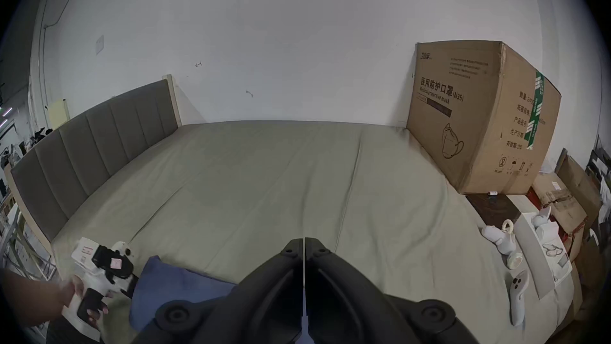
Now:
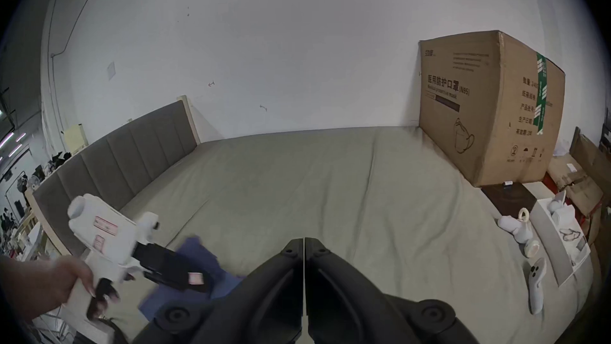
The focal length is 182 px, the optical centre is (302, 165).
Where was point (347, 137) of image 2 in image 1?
[333, 131]
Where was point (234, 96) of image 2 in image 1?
[220, 79]
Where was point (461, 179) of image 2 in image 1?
[446, 184]
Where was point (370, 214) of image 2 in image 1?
[353, 211]
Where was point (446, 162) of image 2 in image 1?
[432, 165]
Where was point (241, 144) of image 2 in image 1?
[223, 130]
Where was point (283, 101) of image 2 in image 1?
[270, 88]
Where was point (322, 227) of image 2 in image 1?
[301, 222]
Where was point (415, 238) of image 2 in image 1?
[398, 240]
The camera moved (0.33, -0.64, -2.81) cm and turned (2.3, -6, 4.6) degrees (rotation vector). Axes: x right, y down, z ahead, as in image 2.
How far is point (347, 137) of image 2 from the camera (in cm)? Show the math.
Match in image 1: (333, 131)
Lens distortion: small
Without the rotation = (333, 131) rotated by (-2.3, 6, -4.6) degrees = (350, 135)
Shift in x = 350 - 347 = 3 px, too small to triangulate
Estimated depth ≈ 87.5 cm
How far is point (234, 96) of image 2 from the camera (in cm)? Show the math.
Match in image 1: (220, 79)
Lens distortion: too large to triangulate
Estimated depth ≈ 104.3 cm
